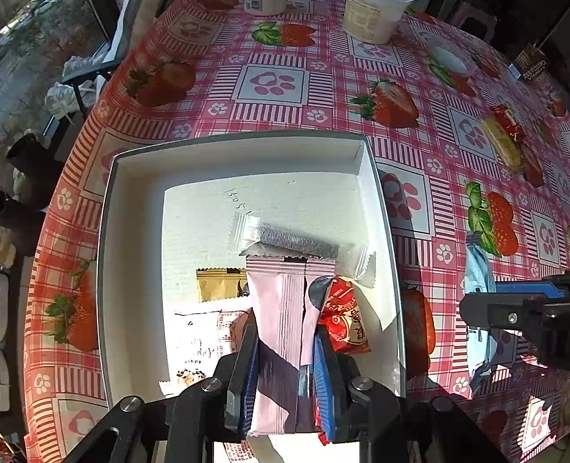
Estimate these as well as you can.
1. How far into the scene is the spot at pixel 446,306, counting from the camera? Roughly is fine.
The spot at pixel 446,306 sits about 20 centimetres away.
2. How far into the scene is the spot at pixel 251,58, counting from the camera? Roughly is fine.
The spot at pixel 251,58 sits about 28 centimetres away.
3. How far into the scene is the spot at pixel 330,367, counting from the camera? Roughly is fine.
The spot at pixel 330,367 sits about 8 centimetres away.
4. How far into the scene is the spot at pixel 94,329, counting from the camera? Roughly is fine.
The spot at pixel 94,329 sits about 17 centimetres away.
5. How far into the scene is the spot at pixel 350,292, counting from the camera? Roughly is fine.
The spot at pixel 350,292 sits about 18 centimetres away.
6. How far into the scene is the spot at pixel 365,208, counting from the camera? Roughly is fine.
The spot at pixel 365,208 sits about 22 centimetres away.
